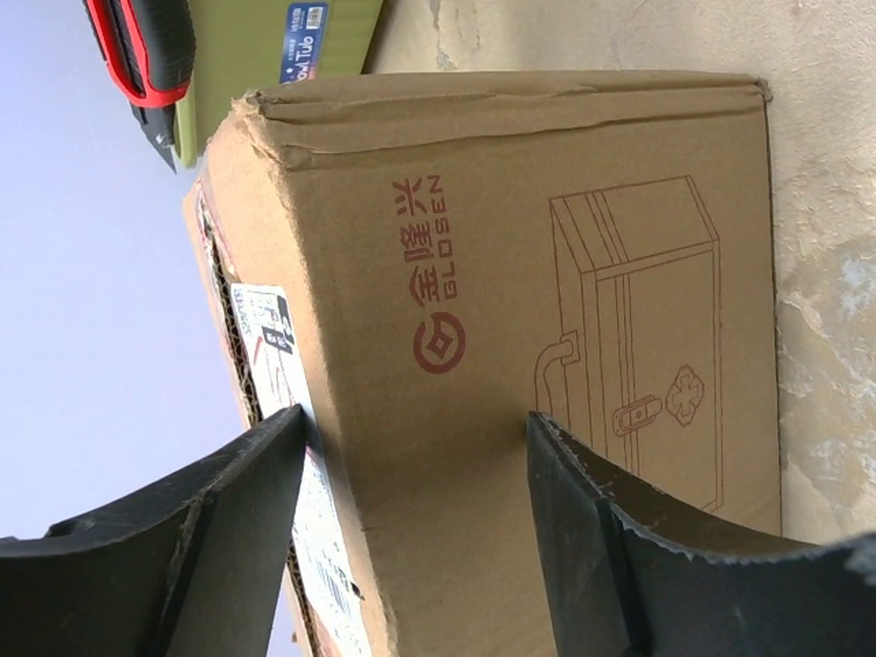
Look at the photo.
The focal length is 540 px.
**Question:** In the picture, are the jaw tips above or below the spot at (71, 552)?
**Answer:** above

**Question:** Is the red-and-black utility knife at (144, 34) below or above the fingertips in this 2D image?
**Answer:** above

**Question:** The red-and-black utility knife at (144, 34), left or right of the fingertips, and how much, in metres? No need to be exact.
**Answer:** 0.07 left

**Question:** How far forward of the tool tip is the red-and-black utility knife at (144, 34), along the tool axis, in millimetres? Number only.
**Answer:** 76

